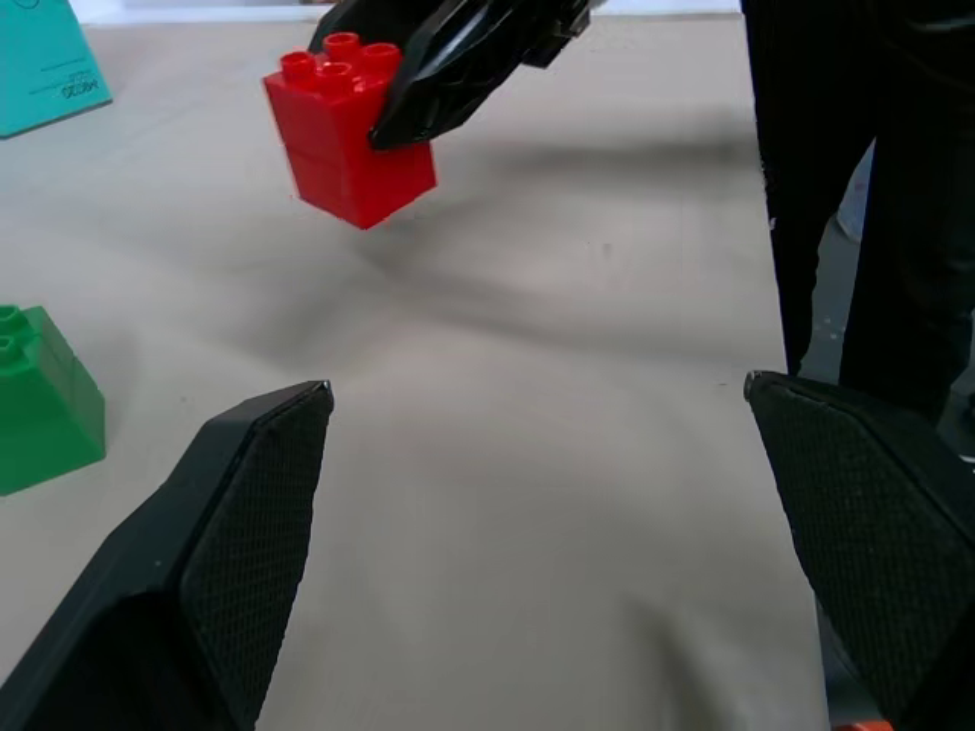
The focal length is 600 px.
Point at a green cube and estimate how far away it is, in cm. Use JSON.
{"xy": [52, 404], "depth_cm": 15.7}
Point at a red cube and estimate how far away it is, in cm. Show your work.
Position in the image: (326, 98)
Edges: (324, 45), (380, 220)
Span in pixels = sqrt((380 - 324)**2 + (220 - 45)**2) = 184 px
True span ~ 4.9 cm
Distance = focal length * true span / span in pixels = 600 * 4.9 / 184 = 16.0 cm
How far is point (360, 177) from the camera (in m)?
0.161
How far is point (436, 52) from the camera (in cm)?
15.1
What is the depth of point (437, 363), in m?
0.200
